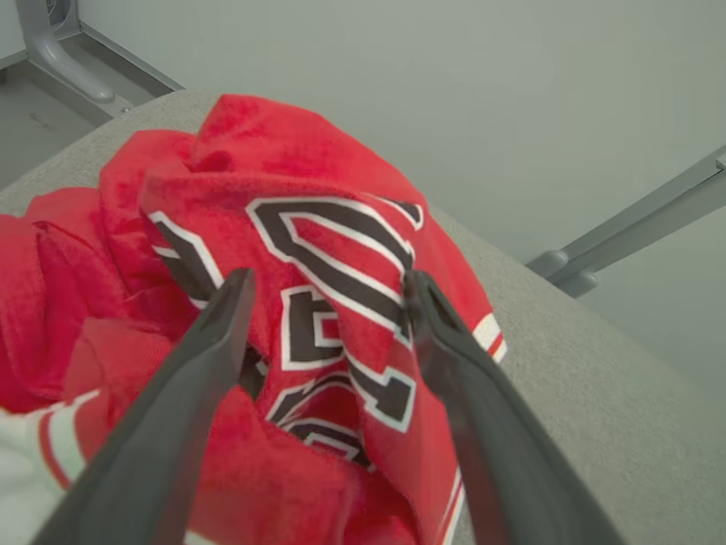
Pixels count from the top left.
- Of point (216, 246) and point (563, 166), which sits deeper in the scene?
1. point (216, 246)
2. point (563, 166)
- 2. point (563, 166)
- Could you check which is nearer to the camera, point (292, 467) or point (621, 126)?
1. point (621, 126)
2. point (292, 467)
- 2. point (292, 467)
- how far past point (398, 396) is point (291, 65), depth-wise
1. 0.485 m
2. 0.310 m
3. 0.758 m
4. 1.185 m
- 1. 0.485 m
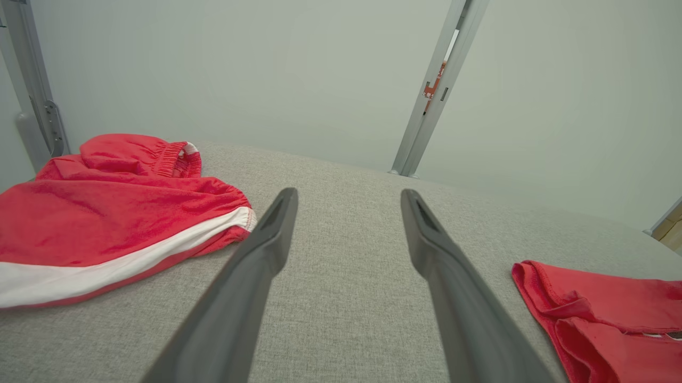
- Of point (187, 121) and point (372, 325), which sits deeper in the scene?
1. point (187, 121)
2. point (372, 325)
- 1. point (187, 121)
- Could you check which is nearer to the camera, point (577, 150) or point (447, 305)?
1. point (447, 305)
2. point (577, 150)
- 1. point (447, 305)
